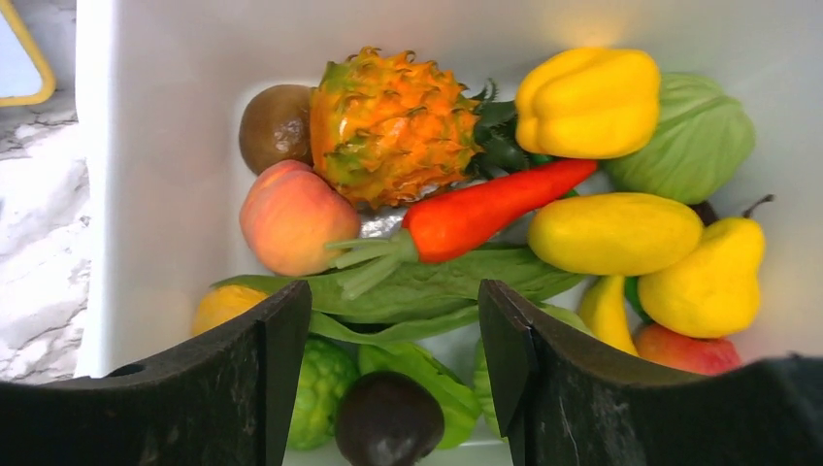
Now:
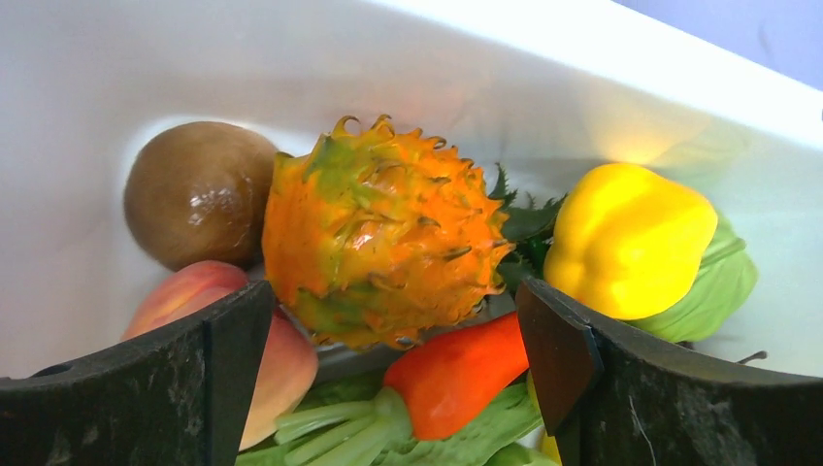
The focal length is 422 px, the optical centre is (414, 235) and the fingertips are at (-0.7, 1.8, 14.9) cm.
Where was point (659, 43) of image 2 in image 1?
out of view
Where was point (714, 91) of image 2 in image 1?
out of view
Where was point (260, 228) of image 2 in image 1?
[309, 134]
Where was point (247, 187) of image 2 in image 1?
[305, 116]
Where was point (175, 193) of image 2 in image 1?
[263, 125]
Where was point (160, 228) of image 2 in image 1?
[258, 149]
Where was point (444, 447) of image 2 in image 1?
[457, 281]
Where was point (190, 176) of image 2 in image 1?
[270, 112]
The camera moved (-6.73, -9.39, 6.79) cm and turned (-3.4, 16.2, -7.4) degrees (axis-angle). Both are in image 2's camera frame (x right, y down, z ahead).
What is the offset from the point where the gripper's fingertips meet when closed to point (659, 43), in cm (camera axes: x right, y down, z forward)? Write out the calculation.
In image 1: out of view, so can't triangulate
Estimated depth ≈ 13.6 cm
Right of the camera ≈ 8.0 cm
Down from the camera ≈ -6.3 cm
Offset = (right, down, depth) − fingertips = (8.0, -6.3, 13.6) − (-0.7, 1.8, 14.9) = (8.7, -8.1, -1.3) cm
Between the fingers? no
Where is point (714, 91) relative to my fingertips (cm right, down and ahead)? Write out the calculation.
In image 1: out of view, so can't triangulate
Estimated depth ≈ 14.7 cm
Right of the camera ≈ 10.6 cm
Down from the camera ≈ -5.1 cm
Offset = (right, down, depth) − fingertips = (10.6, -5.1, 14.7) − (-0.7, 1.8, 14.9) = (11.3, -6.9, -0.2) cm
Between the fingers? no
